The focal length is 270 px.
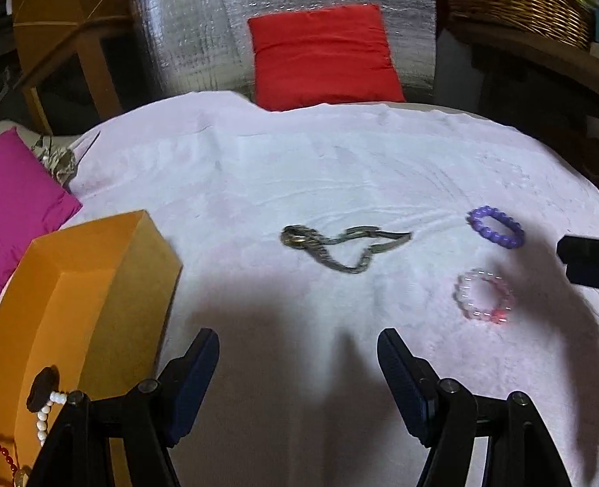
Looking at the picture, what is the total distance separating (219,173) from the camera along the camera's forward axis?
0.326 metres

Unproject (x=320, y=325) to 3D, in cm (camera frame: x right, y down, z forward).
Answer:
(1.3, 5.1, 16.2)

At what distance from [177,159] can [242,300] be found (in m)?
0.333

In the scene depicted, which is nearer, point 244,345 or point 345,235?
point 244,345

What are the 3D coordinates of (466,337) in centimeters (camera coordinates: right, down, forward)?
(10.8, 5.8, 14.0)

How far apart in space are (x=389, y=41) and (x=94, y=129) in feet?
3.023

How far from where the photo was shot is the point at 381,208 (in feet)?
0.767

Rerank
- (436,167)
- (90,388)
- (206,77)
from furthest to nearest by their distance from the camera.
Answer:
1. (206,77)
2. (436,167)
3. (90,388)

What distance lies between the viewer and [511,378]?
0.370 ft

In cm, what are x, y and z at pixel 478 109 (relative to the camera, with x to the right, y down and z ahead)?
(71.5, -55.1, 80.2)

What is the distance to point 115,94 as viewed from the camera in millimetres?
621

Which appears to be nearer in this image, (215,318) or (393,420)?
(393,420)

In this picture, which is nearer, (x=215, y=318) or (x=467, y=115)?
(x=215, y=318)

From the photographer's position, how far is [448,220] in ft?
0.699

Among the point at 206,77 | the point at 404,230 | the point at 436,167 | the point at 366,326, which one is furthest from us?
the point at 206,77

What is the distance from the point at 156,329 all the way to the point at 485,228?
0.905ft

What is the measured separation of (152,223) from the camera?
6.75 inches

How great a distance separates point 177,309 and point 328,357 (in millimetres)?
119

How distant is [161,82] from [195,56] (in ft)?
0.535

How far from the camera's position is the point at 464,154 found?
30.5 cm

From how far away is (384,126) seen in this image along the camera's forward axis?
38.1cm

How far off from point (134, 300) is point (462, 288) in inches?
8.68

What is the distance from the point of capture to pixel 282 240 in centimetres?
21.8
